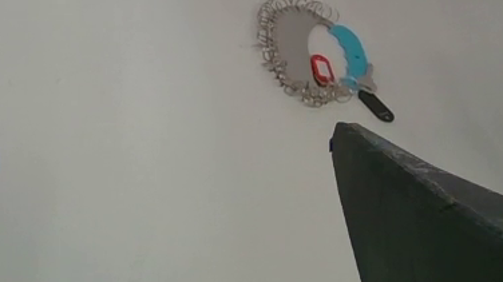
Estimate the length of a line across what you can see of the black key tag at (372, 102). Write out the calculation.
True size: about 4.6 cm
Edge pixels: (360, 90), (390, 120)
Apparent size = sqrt((390 - 360)^2 + (120 - 90)^2) = 42 px
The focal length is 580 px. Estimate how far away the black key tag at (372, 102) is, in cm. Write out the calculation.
Depth = focal length * true size / apparent size = 580 * 4.6 / 42 = 63.5 cm
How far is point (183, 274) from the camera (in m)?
0.45
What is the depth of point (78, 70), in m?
0.59
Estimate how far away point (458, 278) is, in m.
0.09
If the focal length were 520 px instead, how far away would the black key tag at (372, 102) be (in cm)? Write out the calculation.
Depth = focal length * true size / apparent size = 520 * 4.6 / 42 = 57.0 cm
